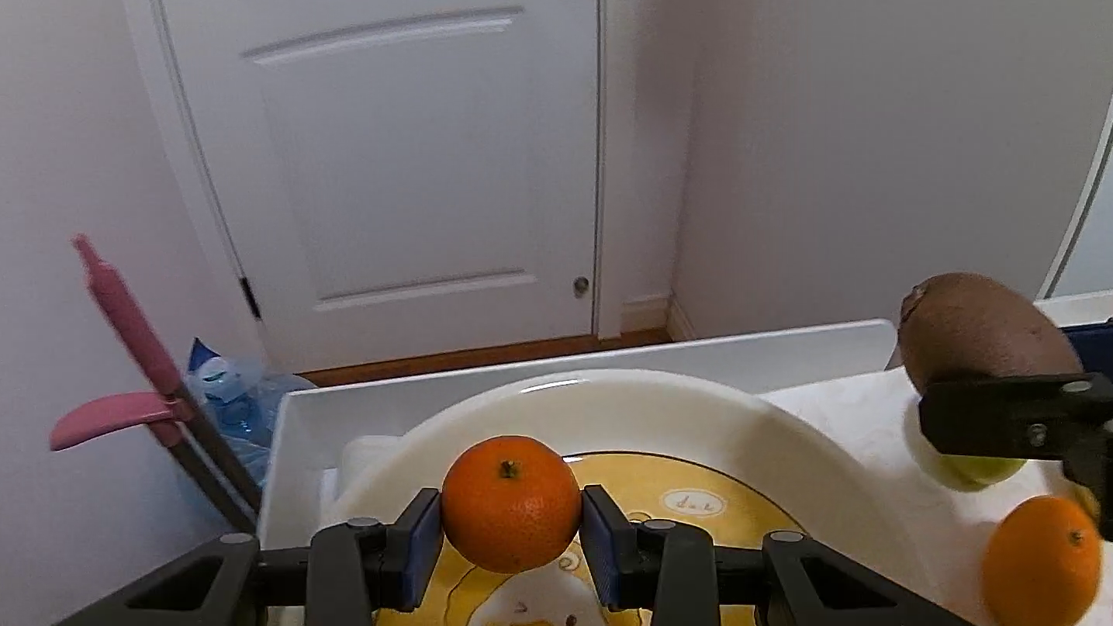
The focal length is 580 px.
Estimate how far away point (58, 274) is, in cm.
55.4
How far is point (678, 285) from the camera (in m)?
1.166
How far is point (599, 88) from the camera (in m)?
0.892
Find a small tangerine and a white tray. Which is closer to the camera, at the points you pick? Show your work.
Small tangerine: at (510, 503), depth ≈ 12.9 cm
White tray: at (305, 421), depth ≈ 19.2 cm
Comparison: 12.9 < 19.2
Answer: small tangerine
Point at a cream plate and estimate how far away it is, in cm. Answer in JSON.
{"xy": [792, 444], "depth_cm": 18.1}
